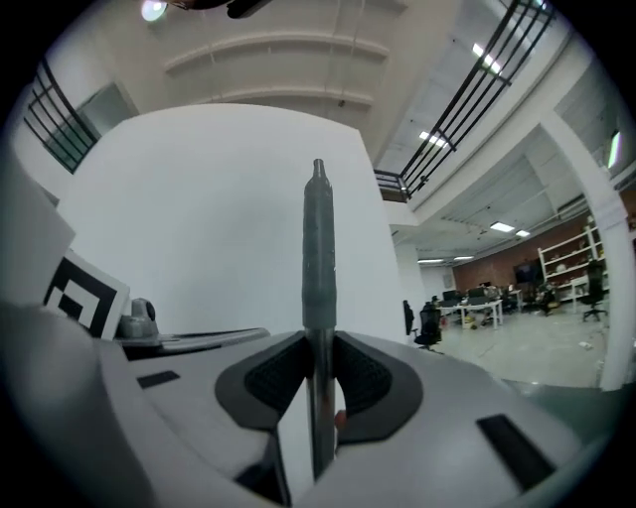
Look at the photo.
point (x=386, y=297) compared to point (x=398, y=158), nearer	Point (x=386, y=297).
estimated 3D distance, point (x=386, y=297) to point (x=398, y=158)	574.2 cm.
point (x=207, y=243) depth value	37.3 cm.
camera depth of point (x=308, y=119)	61.1 cm.
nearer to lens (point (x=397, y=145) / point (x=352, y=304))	Point (x=352, y=304).
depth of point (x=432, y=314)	281.8 cm.
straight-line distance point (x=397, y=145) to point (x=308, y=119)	514.6 cm.
